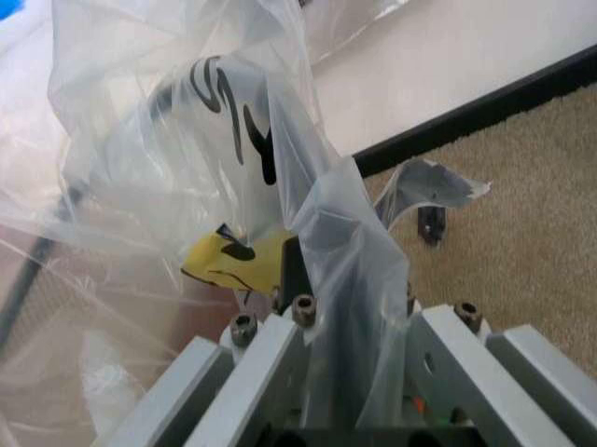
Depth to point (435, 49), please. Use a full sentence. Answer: Relative to the camera, point (435, 49) sits at a depth of 417 mm.
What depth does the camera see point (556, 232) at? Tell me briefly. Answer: The distance from the camera to point (556, 232) is 390 mm.
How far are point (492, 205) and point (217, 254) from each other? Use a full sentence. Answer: The vector from point (492, 205) to point (217, 254) has a length of 445 mm.
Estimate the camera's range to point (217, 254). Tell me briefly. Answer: By my estimate, point (217, 254) is 149 mm from the camera.
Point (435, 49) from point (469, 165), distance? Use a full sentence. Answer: The real-world distance between point (435, 49) and point (469, 165) is approximately 156 mm.
